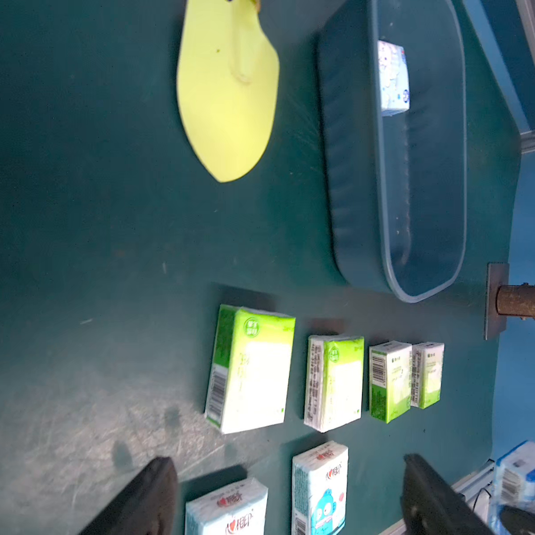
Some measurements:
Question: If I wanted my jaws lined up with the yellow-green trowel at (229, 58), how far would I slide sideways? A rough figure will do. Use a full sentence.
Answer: The left/right gap between the gripper fingers and the yellow-green trowel at (229, 58) measures 4 centimetres left.

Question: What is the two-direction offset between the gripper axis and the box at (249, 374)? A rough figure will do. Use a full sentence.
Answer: The alignment correction needed for the box at (249, 374) in the gripper frame is 3 centimetres left and 5 centimetres down.

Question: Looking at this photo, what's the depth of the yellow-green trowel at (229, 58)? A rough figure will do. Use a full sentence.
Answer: The yellow-green trowel at (229, 58) sits 19 centimetres from the camera.

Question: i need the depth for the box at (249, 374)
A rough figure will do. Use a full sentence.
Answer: The z-distance from the camera to the box at (249, 374) is 19 centimetres.

